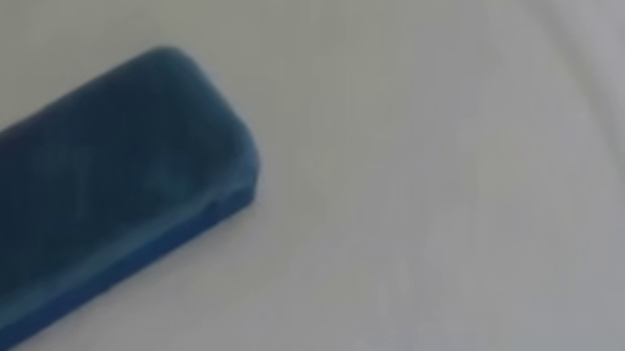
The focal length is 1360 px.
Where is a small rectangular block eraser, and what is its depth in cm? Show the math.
Position in the image: (58, 201)
Edges: (12, 127), (108, 286)
Size in pixels = √((108 - 12)² + (286 - 127)²) = 186 px
Actual size ≈ 5.5 cm
Distance from the camera = focal length × actual size / size in pixels = 1360 × 5.5 / 186 = 40.2 cm
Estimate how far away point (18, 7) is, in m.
0.449
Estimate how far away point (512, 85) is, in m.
0.437
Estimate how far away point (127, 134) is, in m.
0.398
